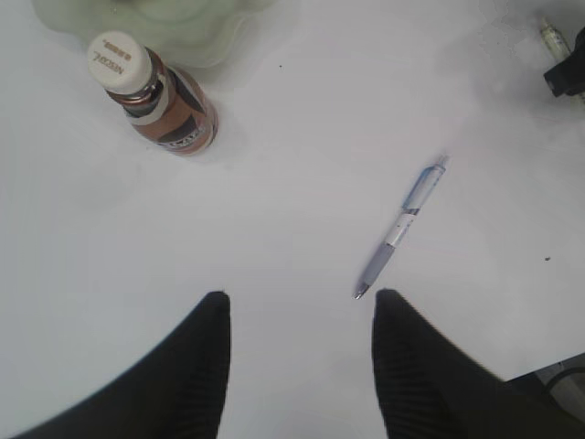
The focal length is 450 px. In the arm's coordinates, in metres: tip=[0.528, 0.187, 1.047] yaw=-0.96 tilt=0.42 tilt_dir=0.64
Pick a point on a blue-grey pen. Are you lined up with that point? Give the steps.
Blue-grey pen: at (433, 173)
Spot straight below the gripper: (301, 257)
Gap right in the image: about 0.116 m
Gap up in the image: about 0.075 m
Image right, in the arm's axes = (cos(yaw), sin(yaw)) = (cos(-0.96), sin(-0.96)) = (0.574, -0.819)
Image up, in the arm's axes = (-sin(yaw), cos(yaw)) = (0.819, 0.574)
Move = gap right * image right + gap up * image up = 0.116 * (0.574, -0.819) + 0.075 * (0.819, 0.574) = (0.128, -0.052) m
Target = tip + move = (0.528, 0.187) + (0.128, -0.052) = (0.656, 0.135) m
Distance to move = sqrt(0.128^2 + (-0.052)^2) = 0.138 m
Lined up (within 0.02 m)? 0.138 >= 0.02, so no
